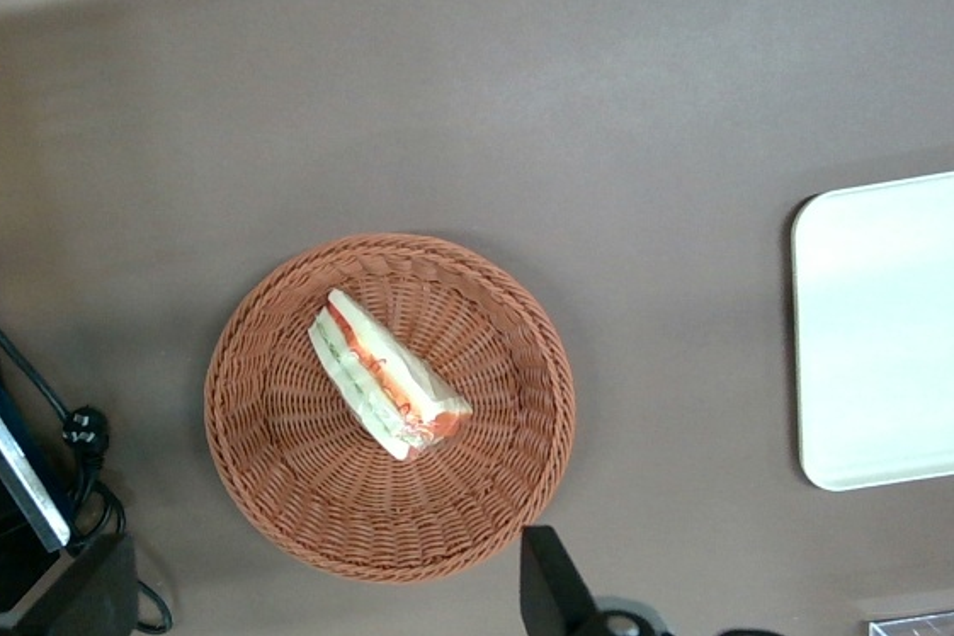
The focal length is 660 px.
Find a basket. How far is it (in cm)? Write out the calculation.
Location: (274, 463)
Edges: (204, 408), (573, 408)
Size in the image = 573 − 204 = 369 px
Actual size ≈ 28.9 cm
Depth = focal length × actual size ÷ size in the image = 660 × 28.9 ÷ 369 = 51.7 cm
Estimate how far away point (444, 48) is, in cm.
51.0
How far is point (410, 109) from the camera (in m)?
0.52
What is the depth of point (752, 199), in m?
0.53
